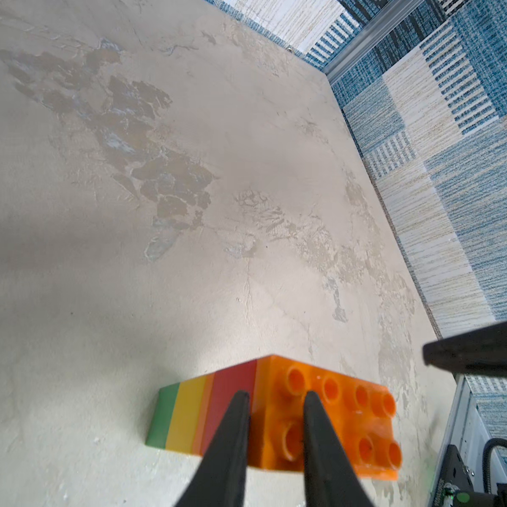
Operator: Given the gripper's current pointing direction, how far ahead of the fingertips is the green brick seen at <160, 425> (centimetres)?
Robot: Something like 4.4 cm.
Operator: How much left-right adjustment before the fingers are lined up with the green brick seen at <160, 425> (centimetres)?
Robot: About 7.0 cm left, I think.
